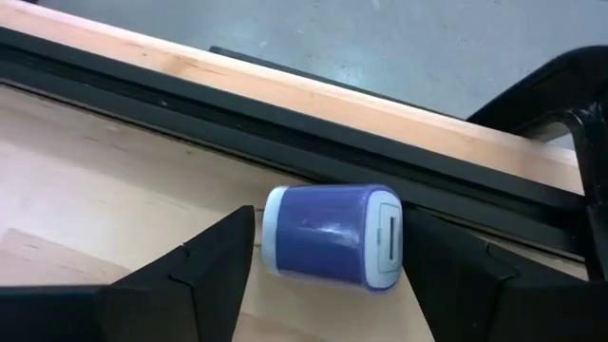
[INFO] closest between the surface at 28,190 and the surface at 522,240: the surface at 522,240
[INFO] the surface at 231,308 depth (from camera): 82 mm
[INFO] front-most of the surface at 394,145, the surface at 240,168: the surface at 394,145
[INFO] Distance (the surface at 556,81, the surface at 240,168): 121 mm
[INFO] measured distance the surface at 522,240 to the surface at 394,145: 53 mm
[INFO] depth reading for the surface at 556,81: 109 mm
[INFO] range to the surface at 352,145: 105 mm
